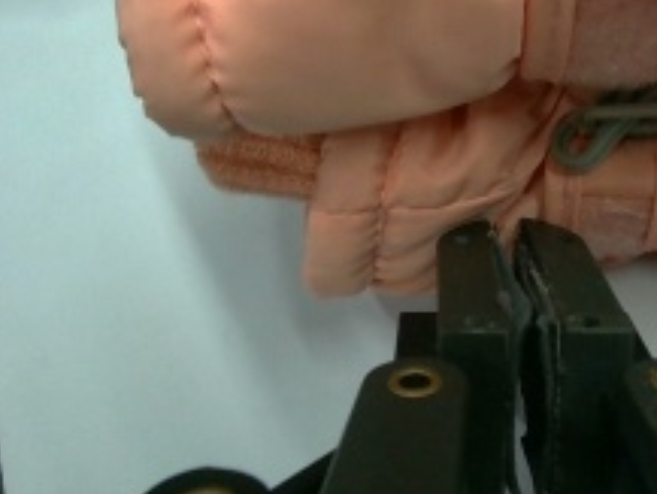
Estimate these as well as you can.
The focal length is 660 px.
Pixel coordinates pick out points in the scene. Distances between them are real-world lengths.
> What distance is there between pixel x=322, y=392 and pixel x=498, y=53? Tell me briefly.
Somewhere around 78 mm.
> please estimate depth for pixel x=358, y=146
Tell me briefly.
Estimated at 93 mm.
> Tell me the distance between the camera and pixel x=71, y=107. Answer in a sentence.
I'd say 198 mm.
